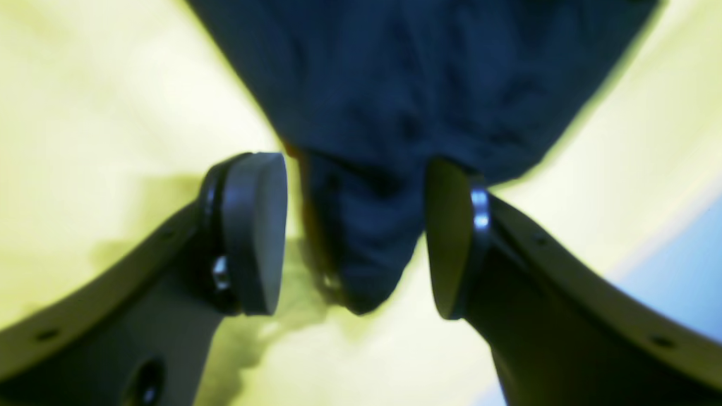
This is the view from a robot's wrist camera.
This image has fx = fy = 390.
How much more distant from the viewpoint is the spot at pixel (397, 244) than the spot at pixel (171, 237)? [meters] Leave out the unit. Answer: 0.185
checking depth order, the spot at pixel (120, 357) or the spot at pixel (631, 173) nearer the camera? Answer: spot at pixel (120, 357)
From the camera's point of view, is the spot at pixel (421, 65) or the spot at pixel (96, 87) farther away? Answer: spot at pixel (421, 65)
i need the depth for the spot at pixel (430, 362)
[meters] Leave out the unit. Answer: 0.324
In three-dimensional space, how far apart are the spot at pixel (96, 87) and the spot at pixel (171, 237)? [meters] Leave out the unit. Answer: 0.131
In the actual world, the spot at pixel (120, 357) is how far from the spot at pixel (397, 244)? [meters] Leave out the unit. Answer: 0.216
